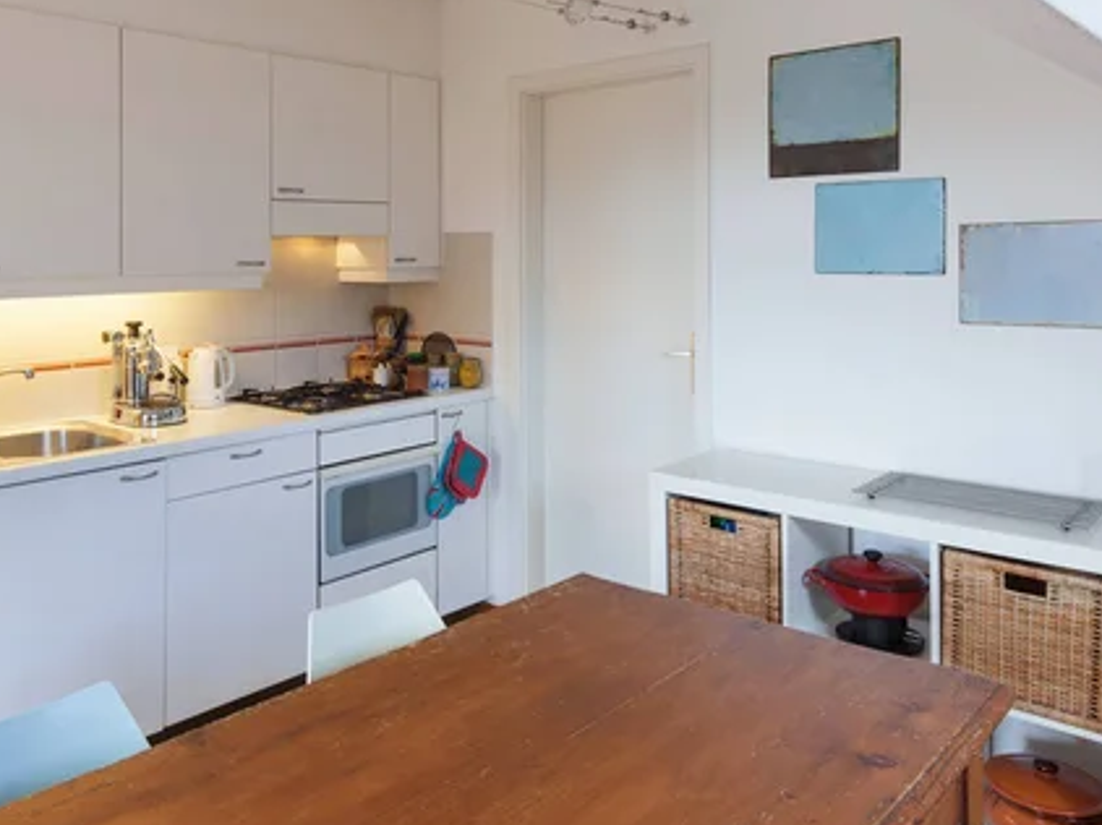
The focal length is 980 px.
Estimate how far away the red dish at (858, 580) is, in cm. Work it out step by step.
Endpoints: (804, 575), (928, 585)
Actual span ~ 32.1 cm
Apparent span = sqrt((928 - 804)**2 + (585 - 575)**2) = 124 px
Depth = focal length * actual span / apparent span = 980 * 32.1 / 124 = 253.7 cm
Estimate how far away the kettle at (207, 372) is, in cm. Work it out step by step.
Endpoints: (210, 344), (210, 408)
Actual span ~ 22.4 cm
Apparent span = 408 - 344 = 64 px
Depth = focal length * actual span / apparent span = 980 * 22.4 / 64 = 343.0 cm
